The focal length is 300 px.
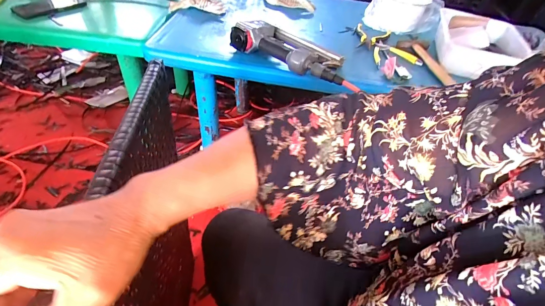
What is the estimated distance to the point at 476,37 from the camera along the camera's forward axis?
33.51 inches

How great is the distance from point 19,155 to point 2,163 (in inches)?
2.51

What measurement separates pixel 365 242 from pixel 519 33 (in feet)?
2.99

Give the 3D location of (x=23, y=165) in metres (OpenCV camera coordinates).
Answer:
(-0.887, 0.046, 1.086)

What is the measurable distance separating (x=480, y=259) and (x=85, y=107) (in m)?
1.56

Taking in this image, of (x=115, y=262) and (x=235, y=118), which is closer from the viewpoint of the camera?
(x=115, y=262)

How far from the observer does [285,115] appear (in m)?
0.27

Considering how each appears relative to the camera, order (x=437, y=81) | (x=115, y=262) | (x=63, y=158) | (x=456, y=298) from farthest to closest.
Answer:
(x=63, y=158), (x=437, y=81), (x=456, y=298), (x=115, y=262)

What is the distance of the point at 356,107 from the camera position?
0.27m

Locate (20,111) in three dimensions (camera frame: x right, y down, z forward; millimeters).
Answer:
(-1125, -186, 1362)

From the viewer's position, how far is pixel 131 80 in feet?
3.12

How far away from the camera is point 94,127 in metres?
1.28

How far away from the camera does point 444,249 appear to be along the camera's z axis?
0.23m

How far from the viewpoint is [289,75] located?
71.1 centimetres

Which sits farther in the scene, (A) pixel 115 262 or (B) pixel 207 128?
(B) pixel 207 128

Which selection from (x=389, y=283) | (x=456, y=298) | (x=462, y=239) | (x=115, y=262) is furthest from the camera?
(x=389, y=283)

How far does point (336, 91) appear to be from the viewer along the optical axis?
2.284ft

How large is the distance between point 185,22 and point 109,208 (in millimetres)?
813

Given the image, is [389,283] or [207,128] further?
[207,128]

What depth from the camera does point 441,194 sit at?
0.742 feet

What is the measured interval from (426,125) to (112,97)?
59.94 inches

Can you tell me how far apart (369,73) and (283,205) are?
55.8 cm

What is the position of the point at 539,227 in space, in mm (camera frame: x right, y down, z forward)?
(152, 43, 173)
